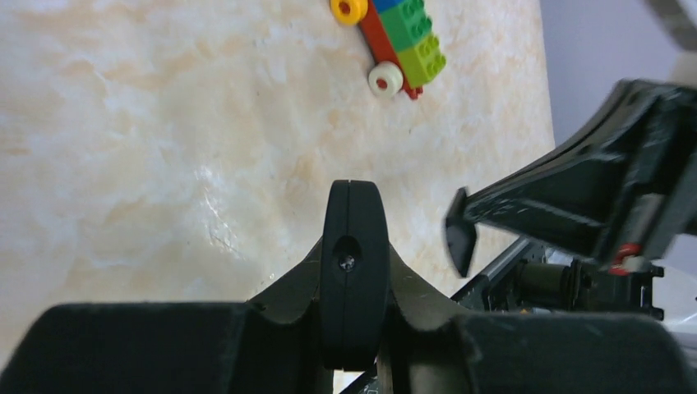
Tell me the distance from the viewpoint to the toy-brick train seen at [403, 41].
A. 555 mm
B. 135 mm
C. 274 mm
C. 274 mm
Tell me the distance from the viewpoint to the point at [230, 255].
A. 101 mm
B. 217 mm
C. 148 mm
B. 217 mm
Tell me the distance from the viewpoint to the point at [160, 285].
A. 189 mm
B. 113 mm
A. 189 mm
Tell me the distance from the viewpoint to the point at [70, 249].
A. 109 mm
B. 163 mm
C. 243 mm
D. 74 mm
B. 163 mm
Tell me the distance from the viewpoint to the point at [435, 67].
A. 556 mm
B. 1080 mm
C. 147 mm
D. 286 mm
D. 286 mm
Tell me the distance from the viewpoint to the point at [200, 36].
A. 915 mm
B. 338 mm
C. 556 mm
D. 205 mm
D. 205 mm
